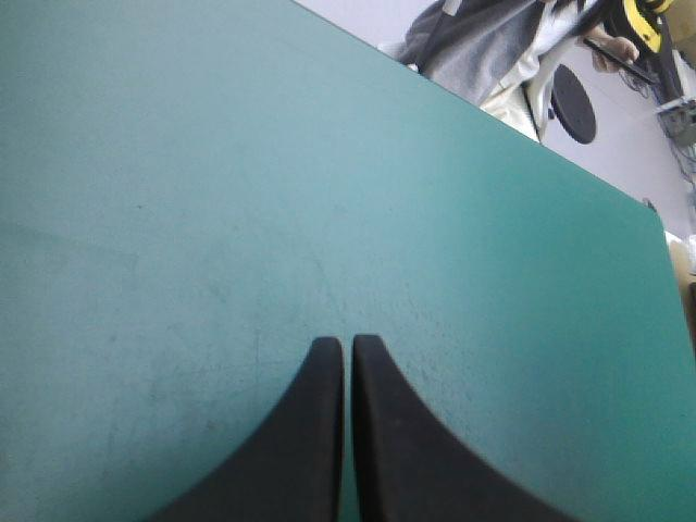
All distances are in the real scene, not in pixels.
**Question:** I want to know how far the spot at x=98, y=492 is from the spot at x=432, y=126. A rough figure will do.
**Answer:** 46 centimeters

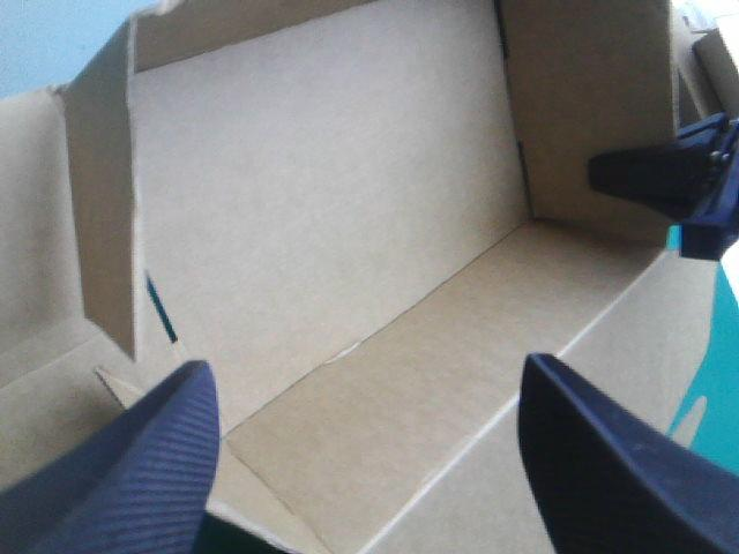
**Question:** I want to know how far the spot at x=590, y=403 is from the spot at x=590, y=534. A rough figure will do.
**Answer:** 2 centimeters

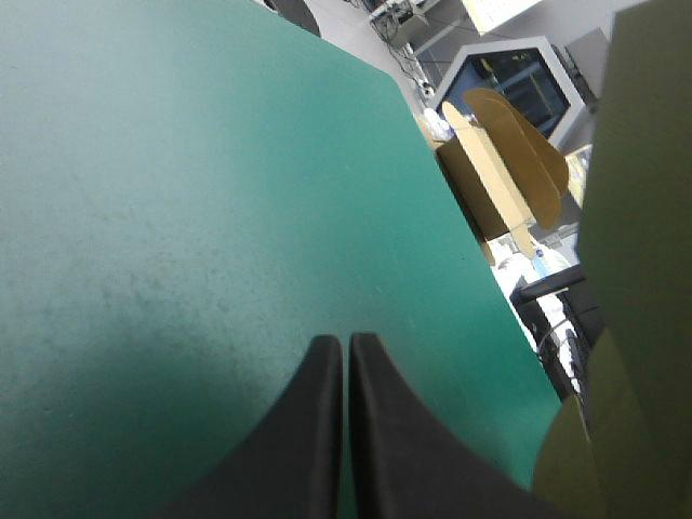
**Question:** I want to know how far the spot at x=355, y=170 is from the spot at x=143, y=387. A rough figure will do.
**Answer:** 41 centimeters

